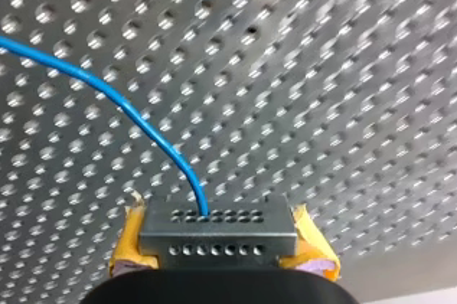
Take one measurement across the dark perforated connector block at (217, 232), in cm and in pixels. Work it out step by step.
Physical size ≈ 4.0 cm
Edges: (140, 234), (294, 232)
Apparent size = sqrt((294 - 140)^2 + (234 - 232)^2) = 154 px
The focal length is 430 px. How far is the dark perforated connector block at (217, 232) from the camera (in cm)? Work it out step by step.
Depth = focal length * physical size / apparent size = 430 * 4.0 / 154 = 11.2 cm
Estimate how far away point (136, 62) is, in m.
0.243
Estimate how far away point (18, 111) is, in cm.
26.1
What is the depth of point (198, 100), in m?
0.257
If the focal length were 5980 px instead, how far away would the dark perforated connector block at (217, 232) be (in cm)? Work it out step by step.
Depth = focal length * physical size / apparent size = 5980 * 4.0 / 154 = 155.3 cm
